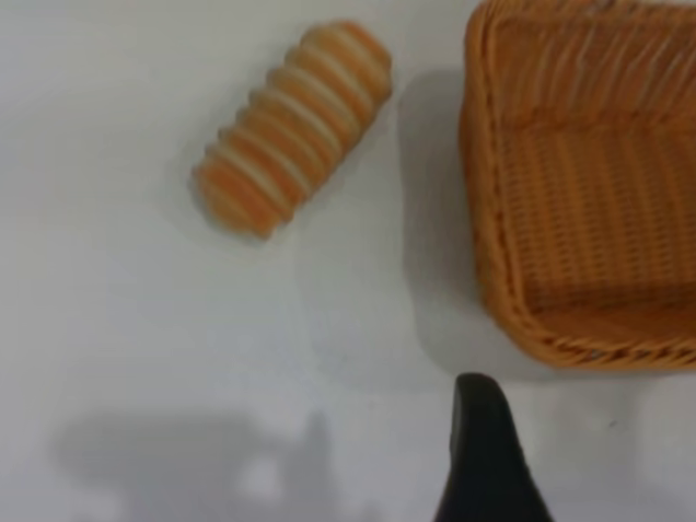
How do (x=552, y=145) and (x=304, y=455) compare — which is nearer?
(x=304, y=455)

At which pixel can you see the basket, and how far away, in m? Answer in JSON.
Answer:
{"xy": [588, 185], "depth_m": 0.376}

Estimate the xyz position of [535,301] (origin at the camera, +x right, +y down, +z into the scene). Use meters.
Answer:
(0.098, 0.021, 0.348)

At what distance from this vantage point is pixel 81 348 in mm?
305

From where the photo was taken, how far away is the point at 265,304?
1.076 ft

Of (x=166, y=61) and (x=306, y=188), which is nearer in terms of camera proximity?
(x=306, y=188)

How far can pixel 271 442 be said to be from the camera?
1.008 feet

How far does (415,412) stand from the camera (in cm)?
32.5

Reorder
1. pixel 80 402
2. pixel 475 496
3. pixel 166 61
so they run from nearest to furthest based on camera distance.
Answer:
pixel 475 496, pixel 80 402, pixel 166 61

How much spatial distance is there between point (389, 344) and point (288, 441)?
6.8cm

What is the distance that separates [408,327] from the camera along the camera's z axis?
338mm

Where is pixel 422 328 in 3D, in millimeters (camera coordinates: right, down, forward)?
(38, 35, 339)

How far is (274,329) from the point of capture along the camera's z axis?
0.325m

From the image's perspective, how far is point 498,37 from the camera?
1.097 feet

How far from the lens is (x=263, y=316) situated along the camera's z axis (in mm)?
326

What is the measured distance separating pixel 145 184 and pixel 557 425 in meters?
0.239

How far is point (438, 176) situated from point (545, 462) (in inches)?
6.24

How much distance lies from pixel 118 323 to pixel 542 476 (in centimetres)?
21.5
